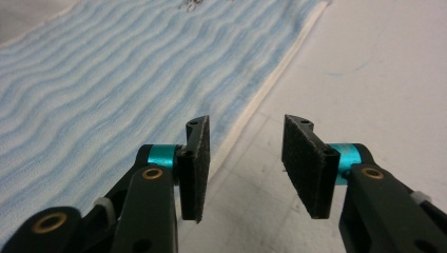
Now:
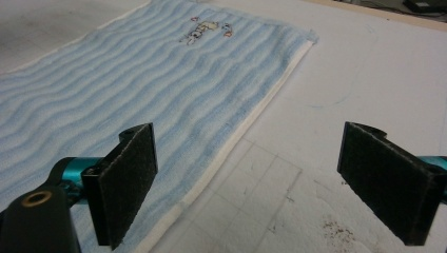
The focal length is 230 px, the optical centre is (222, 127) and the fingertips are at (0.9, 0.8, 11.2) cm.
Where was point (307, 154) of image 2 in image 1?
[327, 126]
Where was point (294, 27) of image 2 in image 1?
out of view
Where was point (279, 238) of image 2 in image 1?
[303, 217]
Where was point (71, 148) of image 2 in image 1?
[70, 130]
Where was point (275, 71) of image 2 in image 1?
[287, 36]
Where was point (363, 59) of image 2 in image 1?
[384, 19]
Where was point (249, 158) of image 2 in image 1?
[265, 133]
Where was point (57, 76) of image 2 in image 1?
[47, 52]
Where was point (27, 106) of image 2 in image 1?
[18, 87]
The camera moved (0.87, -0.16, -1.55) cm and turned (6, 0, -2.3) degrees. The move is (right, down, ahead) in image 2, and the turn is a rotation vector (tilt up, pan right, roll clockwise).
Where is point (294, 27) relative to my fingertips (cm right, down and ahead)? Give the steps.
Same point in image 1: out of view, so can't triangulate
Depth by eye ≈ 28.4 cm
Right of the camera = (x − centre x) × depth / focal length = (294 − 222) × 28.4 / 230 = 8.9 cm
Down from the camera = (y − centre y) × depth / focal length = (27 − 127) × 28.4 / 230 = -12.3 cm
Offset = (right, down, depth) − fingertips = (8.9, -12.3, 28.4) − (0.9, 0.8, 11.2) = (8.0, -13.1, 17.2) cm
Between the fingers? no
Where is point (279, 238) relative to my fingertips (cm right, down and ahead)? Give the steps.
Same point in image 1: (303, 217)
Lens distortion: small
Corrected for the turn = (303, 217) rotated by (-6, 0, 2.3) degrees = (303, 249)
Parallax in x = 303 − 279 = 24 px
Pixels from centre = 303 − 222 = 81 px
Depth = (focal length × move right − pixels from centre × move ahead) / parallax = (230 × 0.87 − 81 × (-1.55)) / 24 = (200.1 − (-125.55)) / 24 = 325.65 / 24 = 13.6 cm
Right of the camera = (x − centre x) × depth / focal length = (279 − 222) × 13.6 / 230 = 3.4 cm
Down from the camera = (y − centre y) × depth / focal length = (238 − 127) × 13.6 / 230 = 6.6 cm
Offset = (right, down, depth) − fingertips = (3.4, 6.6, 13.6) − (0.9, 0.8, 11.2) = (2.5, 5.8, 2.4) cm
Between the fingers? no
